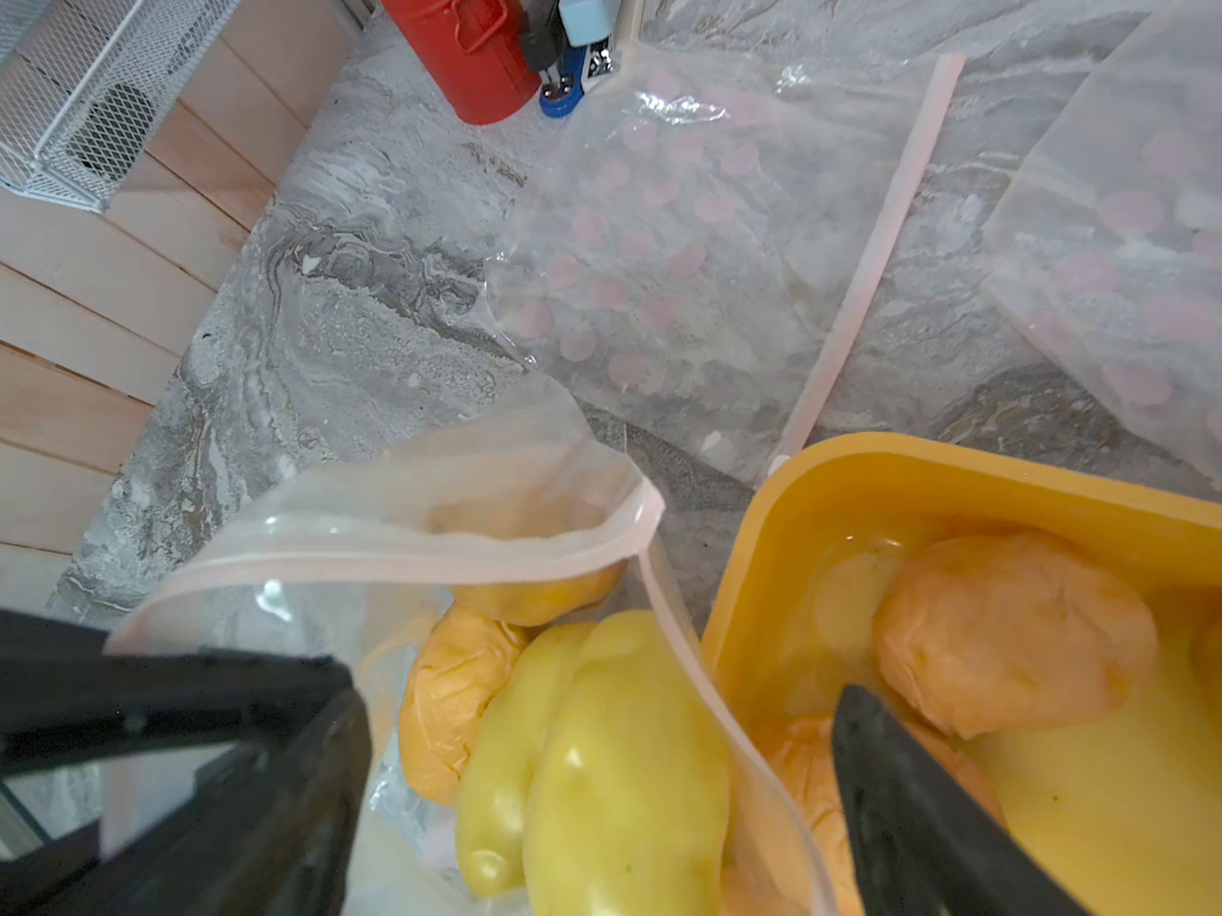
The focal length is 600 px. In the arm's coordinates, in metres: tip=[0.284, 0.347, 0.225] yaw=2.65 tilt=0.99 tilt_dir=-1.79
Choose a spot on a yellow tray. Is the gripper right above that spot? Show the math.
Yellow tray: at (1142, 816)
Going straight down, the gripper lands at: (771, 721)
Error right in the picture: about 0.122 m
Error up in the picture: about -0.027 m
Picture right, in the arm's axes = (cos(yaw), sin(yaw)) = (cos(2.65), sin(2.65)) = (-0.882, 0.472)
Picture up, in the arm's axes = (-sin(yaw), cos(yaw)) = (-0.472, -0.882)
Move = error right * picture right + error up * picture up = 0.122 * (-0.882, 0.472) + (-0.027) * (-0.472, -0.882) = (-0.095, 0.081) m
Goal = tip + move = (0.284, 0.347) + (-0.095, 0.081) = (0.189, 0.428) m
Distance to move = sqrt((-0.095)^2 + 0.081^2) = 0.125 m
Lined up (within 0.02 m)? 0.125 >= 0.02, so no
